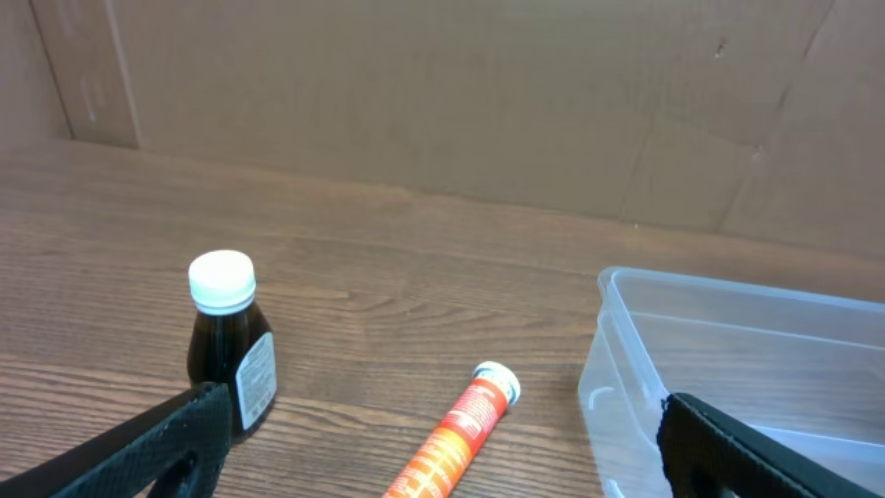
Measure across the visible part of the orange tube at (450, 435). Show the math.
True size ≈ 2.6 cm
Edge pixels: (437, 426), (475, 454)
Apparent size = √((475 − 437)² + (454 − 426)²) = 47 px
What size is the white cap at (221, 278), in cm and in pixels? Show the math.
True size ≈ 3.2 cm
Edge pixels: (217, 250), (227, 313)
Apparent size = √((227 − 217)² + (313 − 250)²) = 64 px
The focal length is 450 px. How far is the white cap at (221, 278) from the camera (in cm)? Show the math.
Distance = focal length × true size ÷ apparent size = 450 × 3.2 ÷ 64 = 22.5 cm
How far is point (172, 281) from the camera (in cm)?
37.7
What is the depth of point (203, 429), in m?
0.09
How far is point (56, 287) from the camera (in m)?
0.35
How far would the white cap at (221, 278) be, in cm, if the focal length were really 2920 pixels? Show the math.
Distance = focal length × true size ÷ apparent size = 2920 × 3.2 ÷ 64 = 146.0 cm
